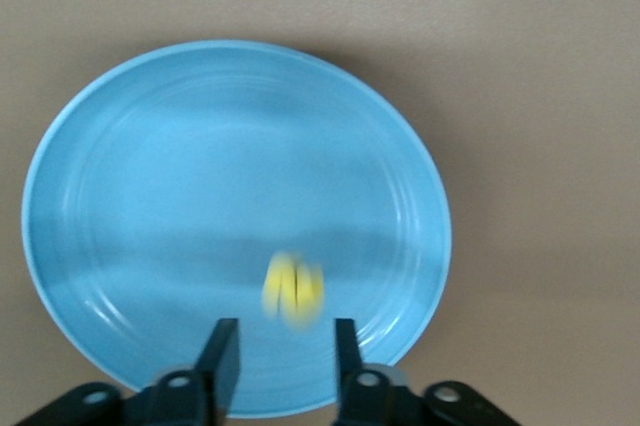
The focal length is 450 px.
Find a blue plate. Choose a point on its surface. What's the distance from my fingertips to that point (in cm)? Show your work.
Where the fingertips would meet: at (285, 343), depth ≈ 16.4 cm
Blue plate: at (210, 157), depth ≈ 21.2 cm
Forward = object depth - fingertip depth = 21.2 - 16.4 = 4.8 cm
Right of the fingertips ≈ -3.8 cm
Down from the fingertips ≈ -7.0 cm
Straight-line distance = √(forward² + right² + down²) = √(4.8² + (-3.8)² + (-7.0)²) = 9.3 cm
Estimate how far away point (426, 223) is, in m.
0.212
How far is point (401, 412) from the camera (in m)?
0.110
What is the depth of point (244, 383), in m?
0.247
